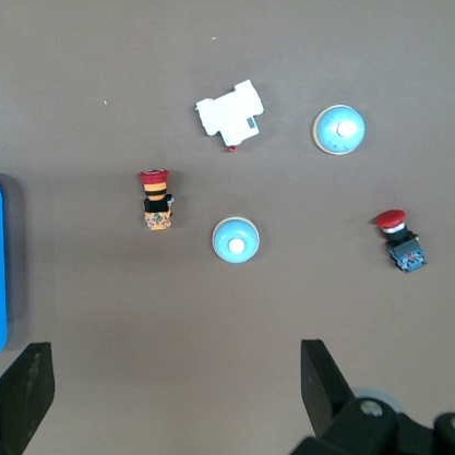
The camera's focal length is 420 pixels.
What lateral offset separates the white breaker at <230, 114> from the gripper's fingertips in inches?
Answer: 1.9 inches right
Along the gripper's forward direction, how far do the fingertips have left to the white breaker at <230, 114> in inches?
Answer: roughly 15.0 inches
